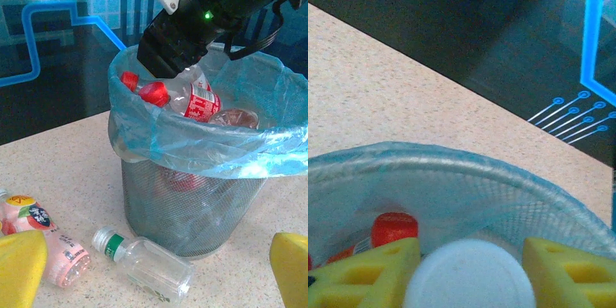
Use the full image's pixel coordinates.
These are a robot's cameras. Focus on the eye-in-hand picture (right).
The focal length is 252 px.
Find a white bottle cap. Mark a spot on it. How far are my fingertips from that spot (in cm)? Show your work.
Where the fingertips would meet: at (471, 249), depth ≈ 9.3 cm
White bottle cap: at (467, 276), depth ≈ 6.7 cm
Ahead = object depth − fingertip depth = 6.7 − 9.3 = -2.6 cm
Right of the fingertips ≈ -0.1 cm
Down from the fingertips ≈ -0.2 cm
Straight-line distance = √(ahead² + right² + down²) = √((-2.6)² + (-0.1)² + (-0.2)²) = 2.6 cm
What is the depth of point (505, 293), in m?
0.066
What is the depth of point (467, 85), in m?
0.461
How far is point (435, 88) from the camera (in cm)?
44.0
